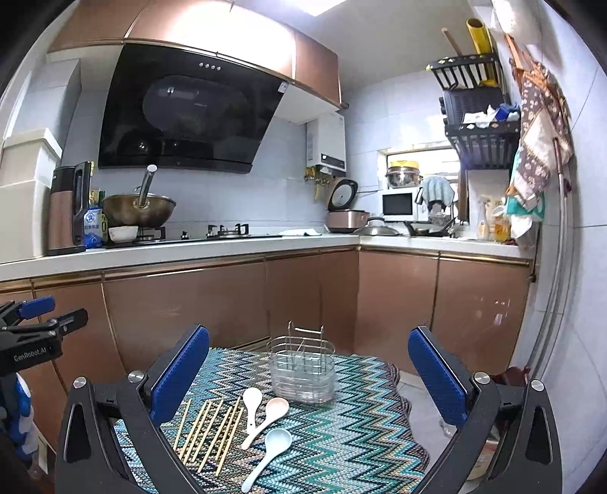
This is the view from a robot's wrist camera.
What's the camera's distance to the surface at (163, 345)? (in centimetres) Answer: 59.0 cm
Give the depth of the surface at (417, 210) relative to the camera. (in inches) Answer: 57.8 in
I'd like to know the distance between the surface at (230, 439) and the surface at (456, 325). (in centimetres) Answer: 101.1 cm
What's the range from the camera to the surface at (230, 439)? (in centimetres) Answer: 32.4 cm
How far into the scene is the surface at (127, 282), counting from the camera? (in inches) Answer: 19.9 in
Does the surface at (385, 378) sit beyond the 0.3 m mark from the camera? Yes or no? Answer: Yes
